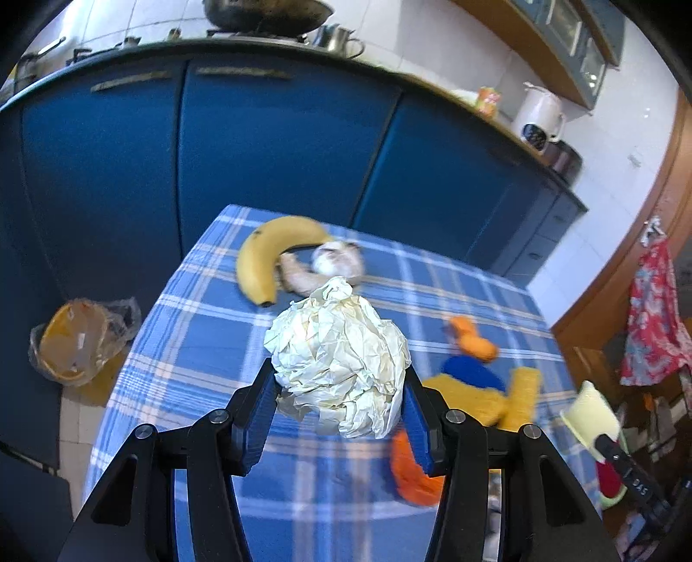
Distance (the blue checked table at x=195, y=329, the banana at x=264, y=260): 9.0 centimeters
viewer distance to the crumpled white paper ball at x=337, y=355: 9.8 centimeters
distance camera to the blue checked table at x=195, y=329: 19.9 centimeters
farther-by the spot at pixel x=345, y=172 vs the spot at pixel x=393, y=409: 39.5 centimeters
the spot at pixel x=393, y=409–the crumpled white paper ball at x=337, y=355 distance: 3.2 centimeters
